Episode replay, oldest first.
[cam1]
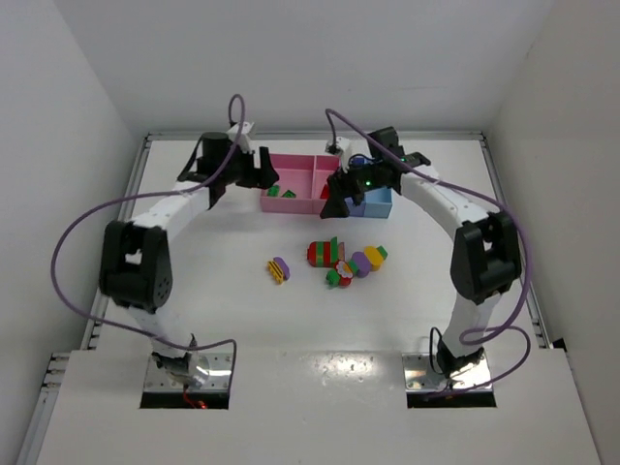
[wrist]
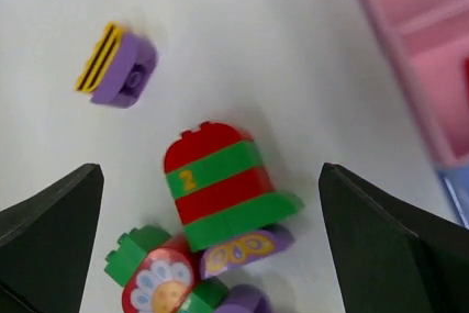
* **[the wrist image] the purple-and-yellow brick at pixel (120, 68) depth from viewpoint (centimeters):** 33.3
